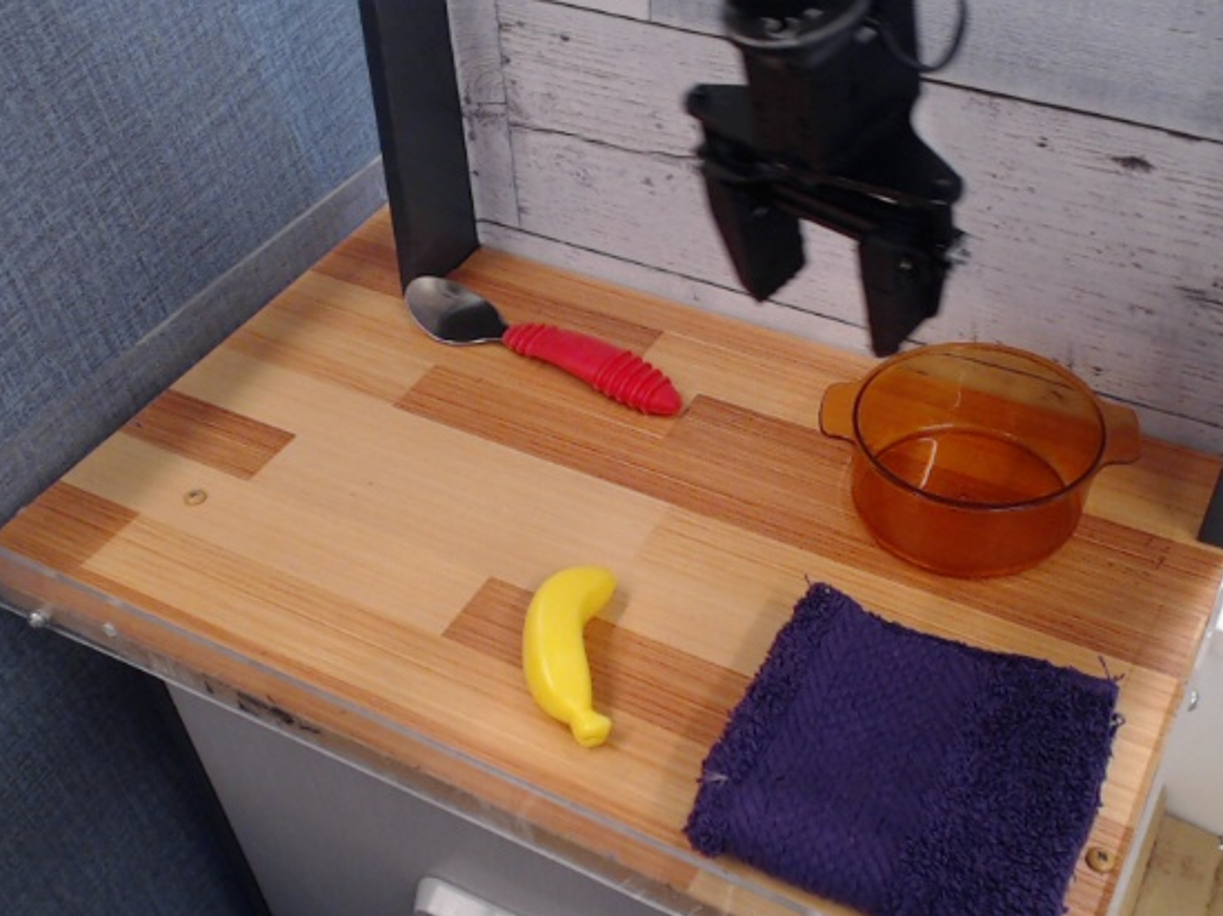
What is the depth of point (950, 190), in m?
0.374
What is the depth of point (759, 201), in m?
0.436
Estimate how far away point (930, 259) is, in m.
0.391
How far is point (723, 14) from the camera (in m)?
0.370
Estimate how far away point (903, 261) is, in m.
0.391
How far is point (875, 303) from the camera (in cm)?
41.0
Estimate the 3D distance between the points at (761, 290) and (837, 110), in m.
0.090
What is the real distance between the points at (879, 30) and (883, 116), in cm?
2.7
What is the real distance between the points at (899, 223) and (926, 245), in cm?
1.0
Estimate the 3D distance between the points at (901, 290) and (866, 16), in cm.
7.7
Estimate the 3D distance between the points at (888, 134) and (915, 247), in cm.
3.4
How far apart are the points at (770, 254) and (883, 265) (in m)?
0.069
